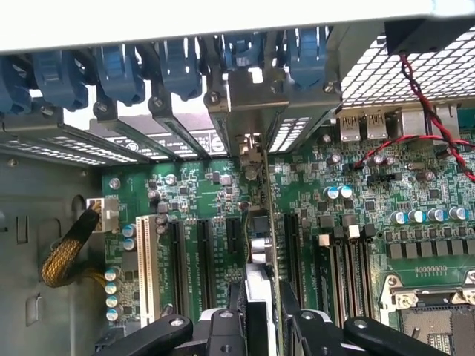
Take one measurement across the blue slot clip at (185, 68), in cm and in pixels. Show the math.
Physical size ≈ 1.2 cm
Opposite edges: (162, 72), (198, 66)
Apparent size = √((198 − 162)² + (72 − 66)²) = 36 px
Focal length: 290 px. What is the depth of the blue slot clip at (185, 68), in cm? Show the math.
Distance from the camera = focal length × physical size ÷ apparent size = 290 × 1.2 ÷ 36 = 9.7 cm
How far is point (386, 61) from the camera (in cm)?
12.0
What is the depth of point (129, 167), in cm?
21.6
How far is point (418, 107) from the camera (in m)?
0.18
